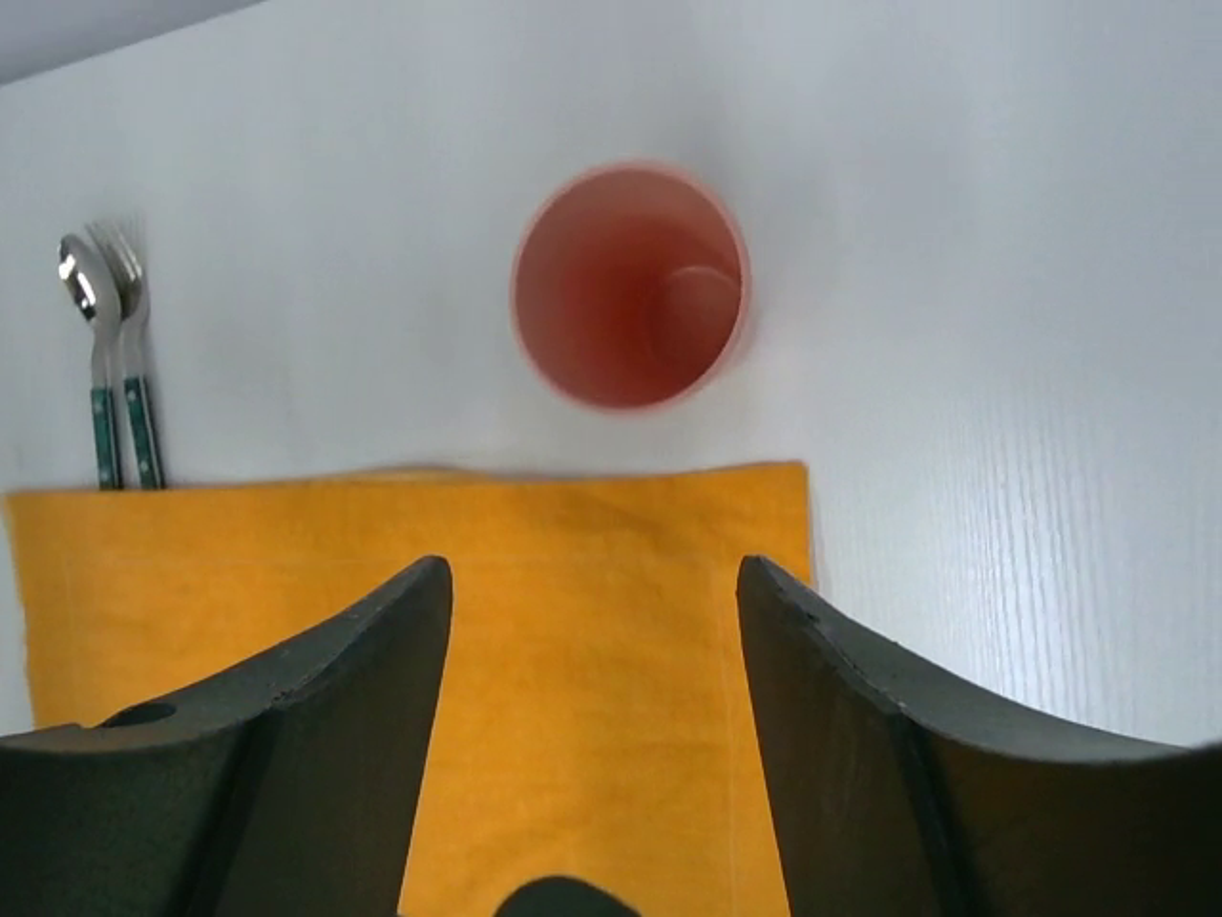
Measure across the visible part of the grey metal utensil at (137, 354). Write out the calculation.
Physical size ≈ 17.2 cm
Edges: (109, 223), (163, 477)
Size in the image = √((163 - 109)² + (477 - 223)²) = 260 px
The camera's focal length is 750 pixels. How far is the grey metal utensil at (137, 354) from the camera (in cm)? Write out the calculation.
Distance from the camera = focal length × physical size / size in the image = 750 × 17.2 / 260 = 49.6 cm
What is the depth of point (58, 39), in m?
0.477
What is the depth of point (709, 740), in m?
0.392
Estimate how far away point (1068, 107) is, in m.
0.322
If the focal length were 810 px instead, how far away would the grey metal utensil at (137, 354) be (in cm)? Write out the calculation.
Distance from the camera = focal length × physical size / size in the image = 810 × 17.2 / 260 = 53.6 cm
